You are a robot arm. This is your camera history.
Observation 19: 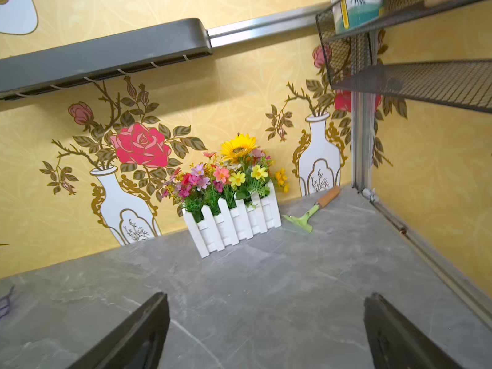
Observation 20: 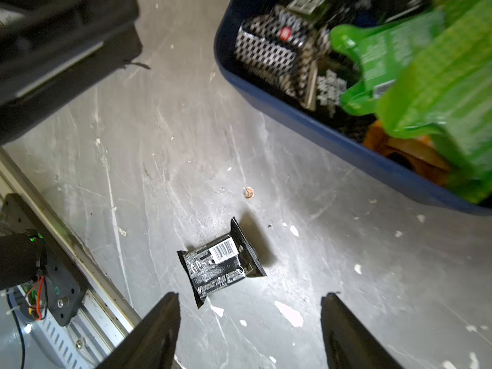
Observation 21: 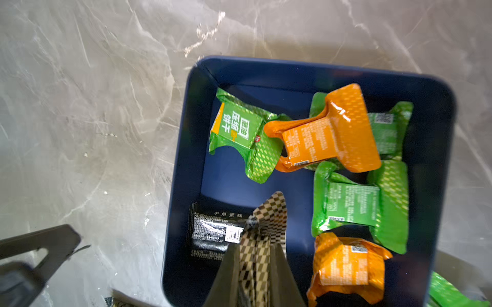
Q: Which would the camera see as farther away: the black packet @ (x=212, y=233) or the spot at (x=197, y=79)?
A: the black packet @ (x=212, y=233)
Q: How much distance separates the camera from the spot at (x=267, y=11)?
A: 18 cm
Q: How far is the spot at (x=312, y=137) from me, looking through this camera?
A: 15 cm
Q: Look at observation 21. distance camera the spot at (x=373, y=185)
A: 15 cm
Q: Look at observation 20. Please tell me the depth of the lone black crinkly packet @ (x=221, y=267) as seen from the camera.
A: 18 cm
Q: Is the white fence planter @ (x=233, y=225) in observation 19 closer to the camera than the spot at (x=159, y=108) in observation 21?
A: no
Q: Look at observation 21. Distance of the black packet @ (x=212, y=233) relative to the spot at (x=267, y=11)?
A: 22 cm
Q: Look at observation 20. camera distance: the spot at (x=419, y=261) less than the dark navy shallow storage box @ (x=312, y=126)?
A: no
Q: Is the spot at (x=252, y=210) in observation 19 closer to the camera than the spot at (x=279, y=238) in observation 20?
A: no
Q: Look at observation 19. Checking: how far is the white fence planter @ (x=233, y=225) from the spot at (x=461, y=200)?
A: 42 cm
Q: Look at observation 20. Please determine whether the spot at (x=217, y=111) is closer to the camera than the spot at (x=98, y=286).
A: yes
